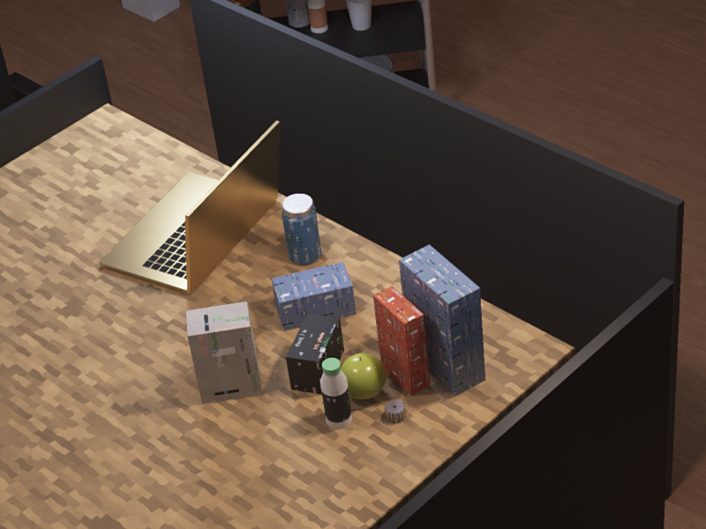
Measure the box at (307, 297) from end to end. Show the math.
Real span ≈ 14.0 cm
Edges: (276, 305), (352, 287)
Apparent span = √((352 - 276)² + (305 - 287)²) = 78 px
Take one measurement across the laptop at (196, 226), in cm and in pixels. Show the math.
Real span ≈ 37.1 cm
Edges: (143, 280), (279, 142)
Apparent span = √((279 - 143)² + (280 - 142)²) = 194 px
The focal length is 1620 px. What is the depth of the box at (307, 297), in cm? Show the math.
Distance from the camera = focal length · real span / apparent span = 1620 · 14.0 / 78 = 290.8 cm
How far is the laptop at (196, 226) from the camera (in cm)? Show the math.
Distance from the camera = focal length · real span / apparent span = 1620 · 37.1 / 194 = 309.8 cm
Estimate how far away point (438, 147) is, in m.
3.290
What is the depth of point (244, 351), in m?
2.744
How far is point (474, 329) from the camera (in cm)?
270.0
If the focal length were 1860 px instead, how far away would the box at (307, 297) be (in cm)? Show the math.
Distance from the camera = focal length · real span / apparent span = 1860 · 14.0 / 78 = 333.8 cm
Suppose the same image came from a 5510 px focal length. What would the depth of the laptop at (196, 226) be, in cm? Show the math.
Distance from the camera = focal length · real span / apparent span = 5510 · 37.1 / 194 = 1053.7 cm
